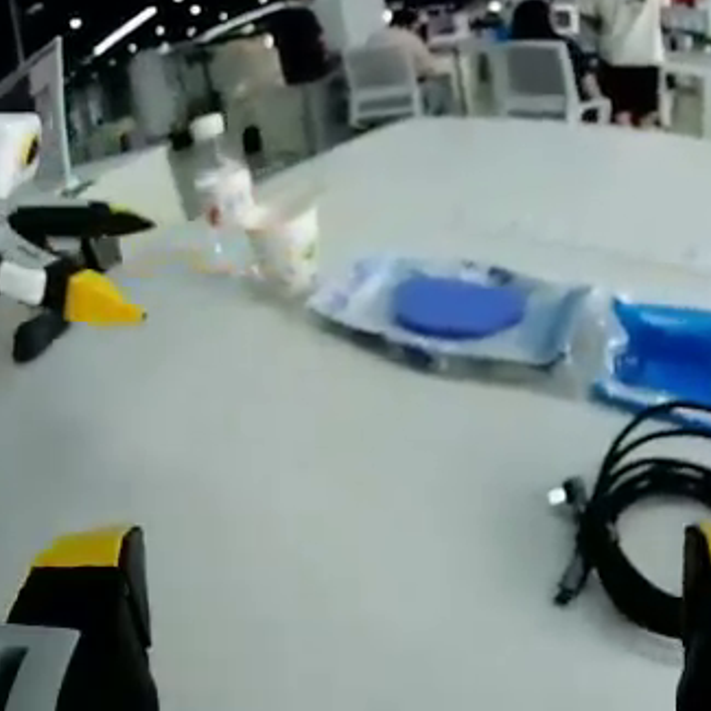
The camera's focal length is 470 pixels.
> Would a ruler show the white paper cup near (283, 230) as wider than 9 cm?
No.
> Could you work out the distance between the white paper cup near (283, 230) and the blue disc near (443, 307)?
Close to 14.7 cm.
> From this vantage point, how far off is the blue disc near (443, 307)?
Maybe 35.2 cm.
